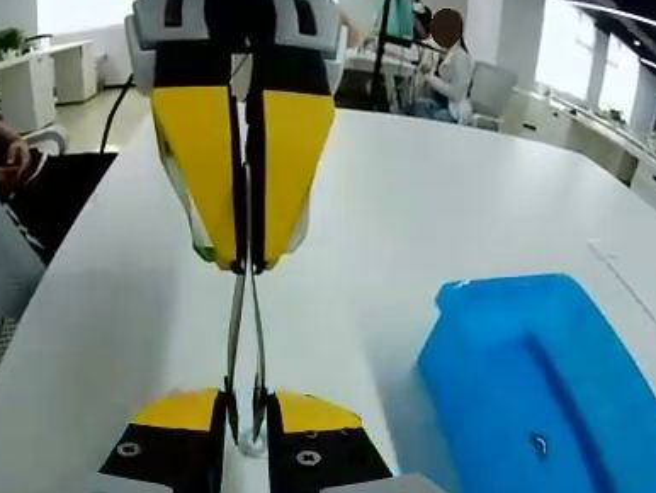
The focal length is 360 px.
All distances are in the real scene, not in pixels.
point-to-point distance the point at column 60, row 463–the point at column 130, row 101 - 3942 millimeters
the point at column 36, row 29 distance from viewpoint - 2662 millimeters
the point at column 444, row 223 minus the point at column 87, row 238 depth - 114 millimeters
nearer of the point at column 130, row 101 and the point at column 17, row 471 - the point at column 17, row 471
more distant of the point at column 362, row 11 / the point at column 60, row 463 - the point at column 362, row 11
